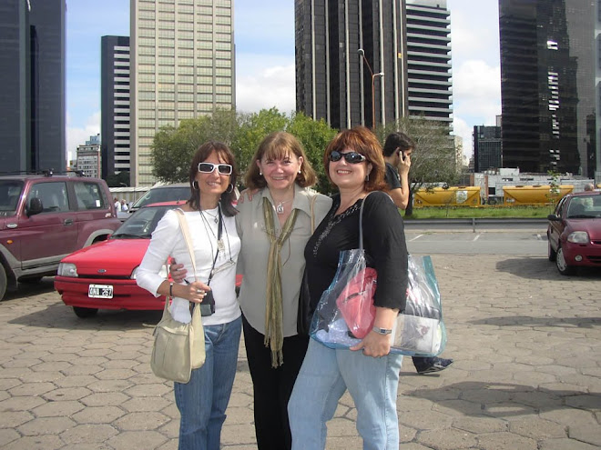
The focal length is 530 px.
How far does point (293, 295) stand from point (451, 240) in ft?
57.7

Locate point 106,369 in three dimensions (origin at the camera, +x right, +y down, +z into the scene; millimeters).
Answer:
(-1780, 1325, 4875)

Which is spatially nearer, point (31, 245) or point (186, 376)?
point (186, 376)

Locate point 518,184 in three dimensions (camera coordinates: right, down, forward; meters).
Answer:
(25.96, -4.88, 63.38)

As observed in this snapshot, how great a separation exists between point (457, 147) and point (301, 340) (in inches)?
1844

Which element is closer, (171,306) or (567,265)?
(171,306)

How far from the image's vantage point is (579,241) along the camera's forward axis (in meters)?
9.77

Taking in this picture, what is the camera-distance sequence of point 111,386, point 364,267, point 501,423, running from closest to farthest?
point 364,267, point 501,423, point 111,386

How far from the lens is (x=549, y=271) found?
10.9m

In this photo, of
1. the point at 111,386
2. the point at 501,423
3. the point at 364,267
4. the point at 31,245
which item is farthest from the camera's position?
the point at 31,245

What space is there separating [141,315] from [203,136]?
6496 cm

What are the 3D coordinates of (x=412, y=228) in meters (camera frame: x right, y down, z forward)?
(5.67, 0.19, 27.05)

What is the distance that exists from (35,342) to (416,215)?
34974 mm

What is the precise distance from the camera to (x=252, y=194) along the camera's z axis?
2.80 m

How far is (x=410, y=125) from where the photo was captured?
140 feet

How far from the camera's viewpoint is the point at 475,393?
13.5ft

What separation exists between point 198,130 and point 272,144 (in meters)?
71.0

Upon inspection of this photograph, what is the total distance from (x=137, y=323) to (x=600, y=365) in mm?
5229

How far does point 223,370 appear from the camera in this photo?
2566mm

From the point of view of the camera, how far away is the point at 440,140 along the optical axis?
4238 centimetres

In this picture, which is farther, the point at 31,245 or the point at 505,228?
the point at 505,228

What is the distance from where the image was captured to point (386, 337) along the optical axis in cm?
207

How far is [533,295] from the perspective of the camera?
8.34 m
